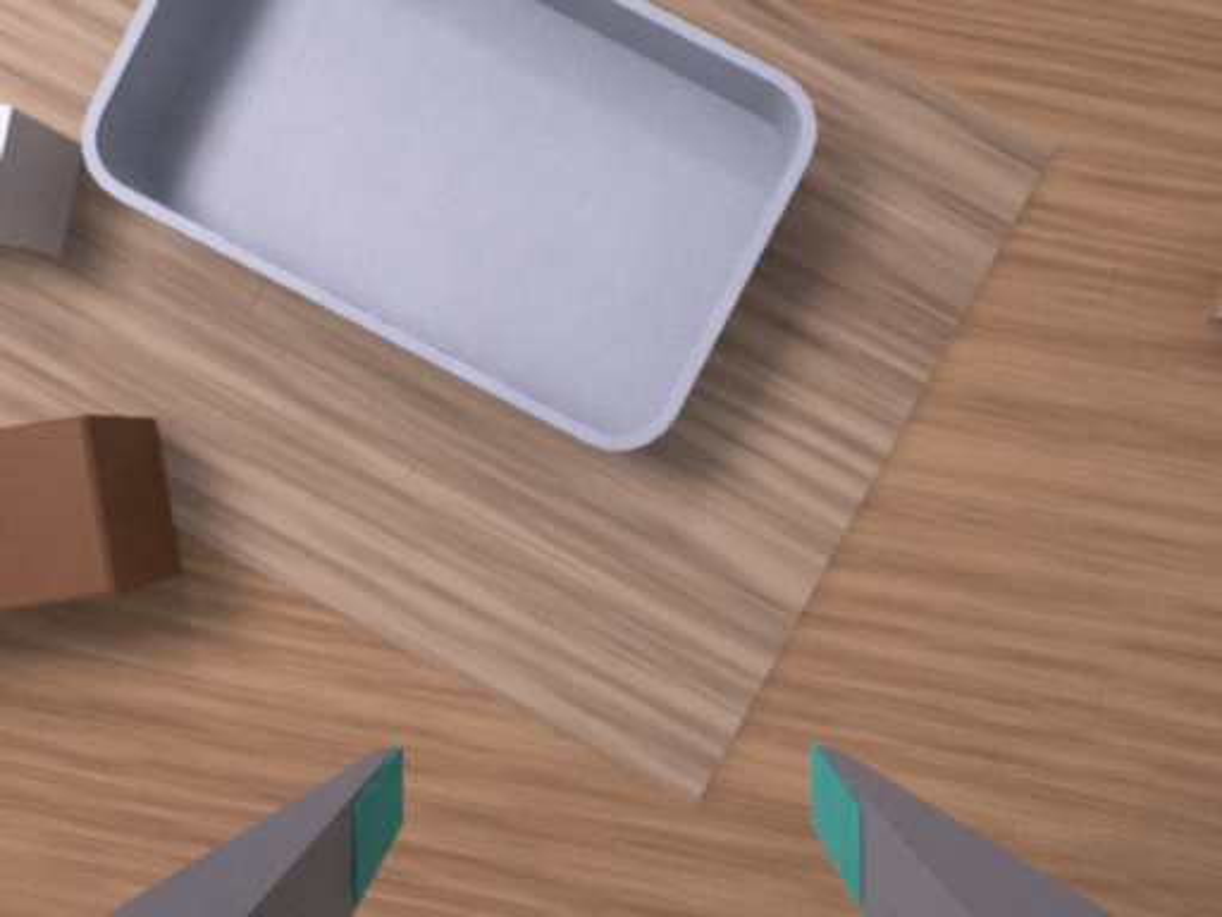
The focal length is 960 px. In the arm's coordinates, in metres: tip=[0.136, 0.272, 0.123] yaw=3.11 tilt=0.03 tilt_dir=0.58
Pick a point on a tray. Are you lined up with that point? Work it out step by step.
Tray: pixel (471, 180)
Where the gripper would land: (617, 630)
Gap right in the picture ≈ -0.044 m
Gap up in the picture ≈ 0.136 m
Picture right, in the arm's axes = (cos(yaw), sin(yaw)) = (cos(3.11), sin(3.11)) = (-1.000, 0.032)
Picture up, in the arm's axes = (-sin(yaw), cos(yaw)) = (-0.032, -1.000)
Move = gap right × picture right + gap up × picture up = -0.044 × (-1.000, 0.032) + 0.136 × (-0.032, -1.000) = (0.040, -0.137) m
Goal = tip + move = (0.136, 0.272) + (0.040, -0.137) = (0.176, 0.135) m
Distance to move = √(0.040² + (-0.137)²) = 0.143 m
Lined up (within 0.02 m)? 0.143 ≥ 0.02, so no
